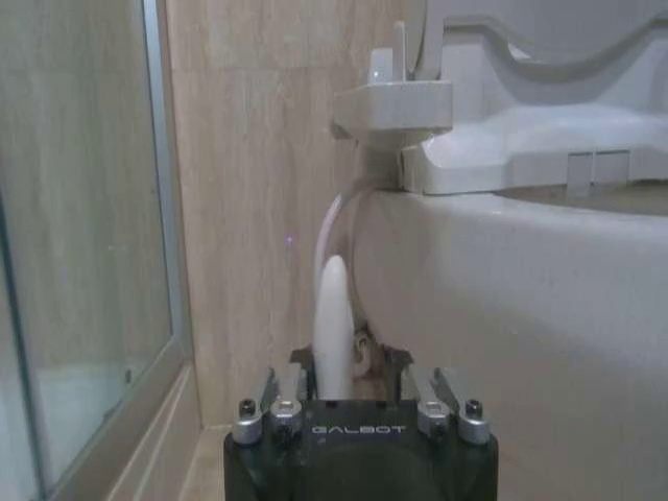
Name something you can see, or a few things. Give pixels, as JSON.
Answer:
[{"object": "toilet brush", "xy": [334, 325]}]

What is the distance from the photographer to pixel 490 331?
27.0cm

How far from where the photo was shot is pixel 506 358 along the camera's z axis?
255mm

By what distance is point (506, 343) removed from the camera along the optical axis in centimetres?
25.6

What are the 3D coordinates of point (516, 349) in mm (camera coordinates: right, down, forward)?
(132, 50, 249)

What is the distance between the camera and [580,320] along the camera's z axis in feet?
0.680

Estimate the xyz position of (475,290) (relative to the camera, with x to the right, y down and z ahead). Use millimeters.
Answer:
(114, 20, 280)

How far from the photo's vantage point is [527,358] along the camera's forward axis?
240mm

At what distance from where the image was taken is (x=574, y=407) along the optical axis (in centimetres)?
21.1

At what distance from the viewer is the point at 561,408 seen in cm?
21.9

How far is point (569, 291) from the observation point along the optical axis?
21.1cm
